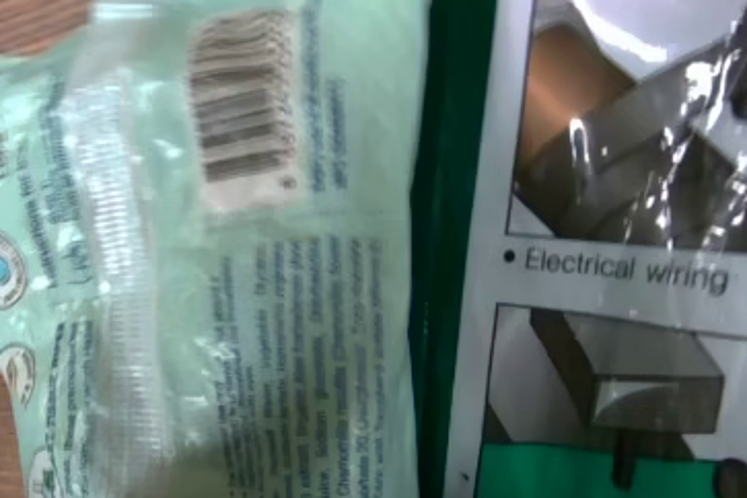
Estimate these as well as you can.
Q1. To push the barcode at <239, 77> closer to the packet at <692, 461>, which way in the camera image should the gripper shove it, right or left?
[1] right
[2] left
A1. [1]

Q2. To switch this shot from landscape to portrait, suppose you rotate it a quarter turn to the left, counterclockwise. Would the packet at <692, 461> then sit below or above the barcode at <239, 77>?
[1] above
[2] below
A2. [1]

Q3. In image coordinates where y increases downward, which object has the bigger y value: the packet at <692, 461> or the barcode at <239, 77>?
[1] the packet
[2] the barcode
A3. [1]

